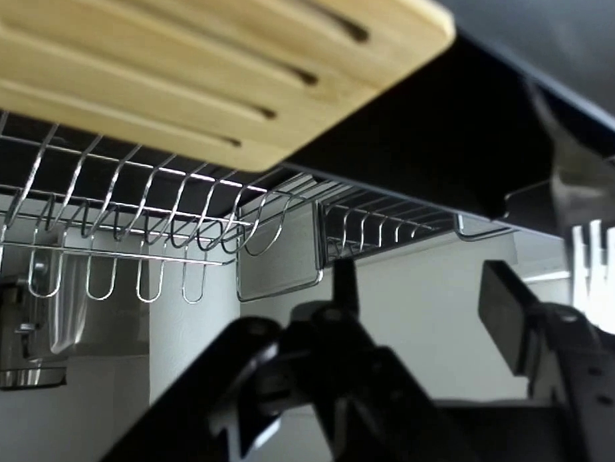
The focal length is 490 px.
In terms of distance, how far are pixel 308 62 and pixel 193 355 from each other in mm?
573

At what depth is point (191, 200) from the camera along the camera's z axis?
0.448 metres

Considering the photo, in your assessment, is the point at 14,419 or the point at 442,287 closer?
the point at 442,287

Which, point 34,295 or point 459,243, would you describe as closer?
point 459,243

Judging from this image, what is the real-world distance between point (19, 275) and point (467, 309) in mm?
848

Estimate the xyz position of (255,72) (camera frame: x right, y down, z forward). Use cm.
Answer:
(-0.9, -2.7, 8.3)

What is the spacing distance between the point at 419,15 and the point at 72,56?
0.054 metres

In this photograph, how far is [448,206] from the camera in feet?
0.529

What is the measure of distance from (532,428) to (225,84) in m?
0.083

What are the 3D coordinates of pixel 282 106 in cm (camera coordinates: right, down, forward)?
(-0.5, -2.4, 9.3)

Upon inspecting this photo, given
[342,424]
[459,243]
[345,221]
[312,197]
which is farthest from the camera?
[459,243]

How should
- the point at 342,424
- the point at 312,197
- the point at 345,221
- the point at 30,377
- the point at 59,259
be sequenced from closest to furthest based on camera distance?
the point at 342,424
the point at 312,197
the point at 345,221
the point at 59,259
the point at 30,377

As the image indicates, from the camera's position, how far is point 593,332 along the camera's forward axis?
0.115m

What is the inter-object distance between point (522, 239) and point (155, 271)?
1.379 feet

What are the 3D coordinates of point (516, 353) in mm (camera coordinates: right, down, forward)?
(60, 35, 137)

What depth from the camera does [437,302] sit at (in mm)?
597

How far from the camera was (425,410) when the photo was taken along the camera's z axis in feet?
0.270

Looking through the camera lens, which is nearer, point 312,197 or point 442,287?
point 312,197

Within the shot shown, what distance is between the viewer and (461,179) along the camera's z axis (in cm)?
16.8

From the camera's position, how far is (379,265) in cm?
67.4

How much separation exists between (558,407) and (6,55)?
114mm

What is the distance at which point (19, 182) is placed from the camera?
15.52 inches

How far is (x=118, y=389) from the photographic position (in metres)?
1.286
